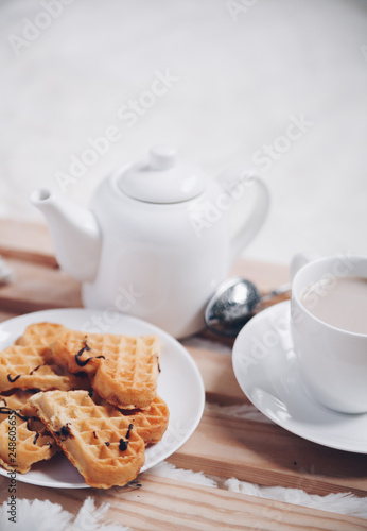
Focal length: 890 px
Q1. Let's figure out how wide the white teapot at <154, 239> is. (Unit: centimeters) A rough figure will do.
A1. Around 17 cm across.

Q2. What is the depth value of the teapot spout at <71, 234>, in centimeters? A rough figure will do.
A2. I'd say 72 cm.

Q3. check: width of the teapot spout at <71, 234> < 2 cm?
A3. No

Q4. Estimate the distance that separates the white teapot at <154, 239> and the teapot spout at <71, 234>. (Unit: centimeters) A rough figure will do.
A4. About 7 cm, straight-line.

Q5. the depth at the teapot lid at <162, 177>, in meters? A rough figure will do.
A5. 0.72 m, roughly.

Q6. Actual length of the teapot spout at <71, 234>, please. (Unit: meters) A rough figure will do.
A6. I'd guess 0.08 m.

